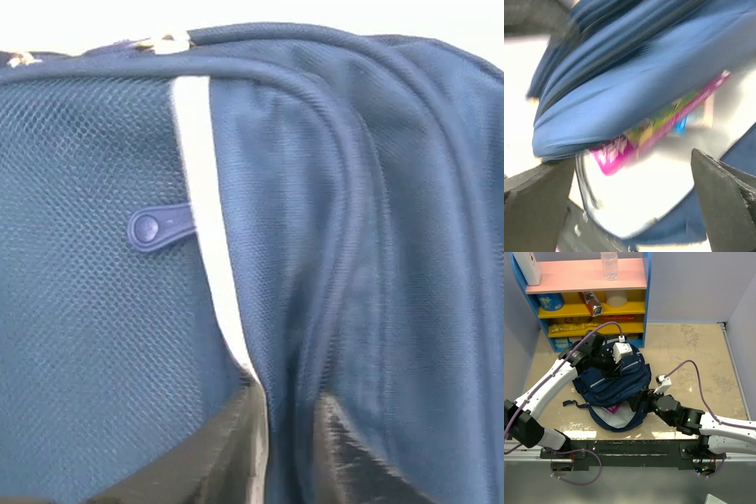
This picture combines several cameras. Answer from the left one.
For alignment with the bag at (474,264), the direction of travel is right.
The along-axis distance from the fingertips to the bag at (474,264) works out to 26 mm.
